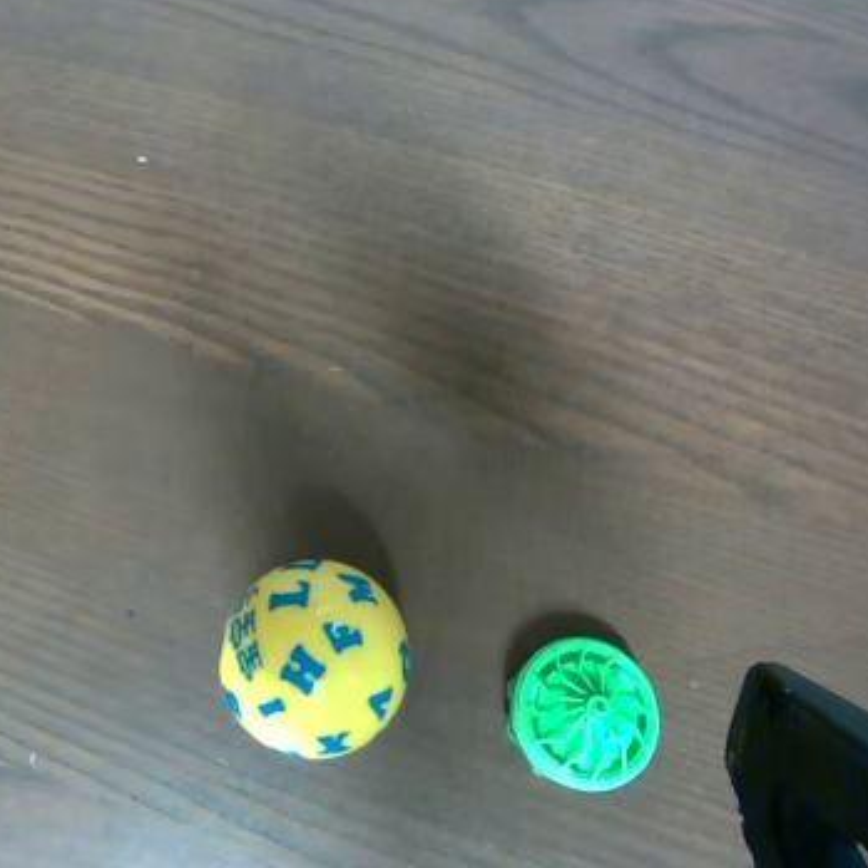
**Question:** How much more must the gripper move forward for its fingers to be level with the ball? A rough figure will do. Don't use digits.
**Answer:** One hundred twenty-two millimetres

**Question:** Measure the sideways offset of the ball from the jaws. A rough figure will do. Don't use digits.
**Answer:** Left six millimetres

